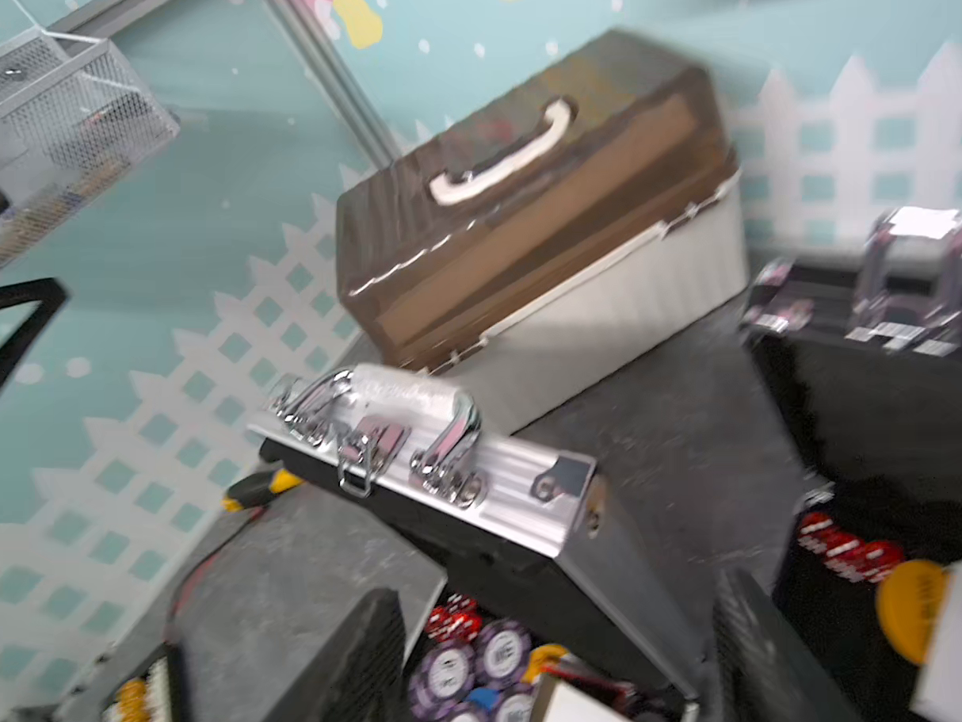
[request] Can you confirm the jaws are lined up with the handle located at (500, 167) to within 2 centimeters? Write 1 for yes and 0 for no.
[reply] 0
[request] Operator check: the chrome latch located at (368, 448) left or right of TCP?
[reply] left
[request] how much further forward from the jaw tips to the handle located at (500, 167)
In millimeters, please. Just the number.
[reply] 350
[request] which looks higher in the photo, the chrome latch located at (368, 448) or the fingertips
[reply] the chrome latch located at (368, 448)
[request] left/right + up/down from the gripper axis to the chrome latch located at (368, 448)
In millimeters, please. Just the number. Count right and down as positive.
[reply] -78, 55
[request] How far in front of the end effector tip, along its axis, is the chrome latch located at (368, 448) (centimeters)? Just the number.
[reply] 12
